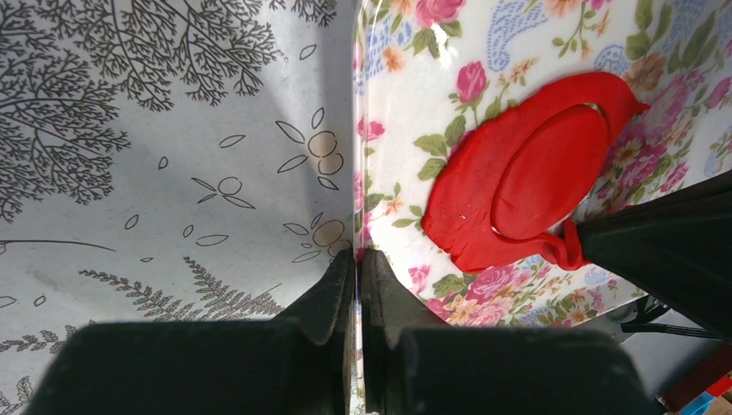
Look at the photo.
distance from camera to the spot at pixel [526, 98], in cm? 13.6
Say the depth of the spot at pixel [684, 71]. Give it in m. 0.163
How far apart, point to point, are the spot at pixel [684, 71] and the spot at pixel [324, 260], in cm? 17.8
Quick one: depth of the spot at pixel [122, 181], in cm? 10.0
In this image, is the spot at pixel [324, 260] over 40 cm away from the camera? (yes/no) no
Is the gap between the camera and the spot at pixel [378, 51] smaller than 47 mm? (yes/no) no
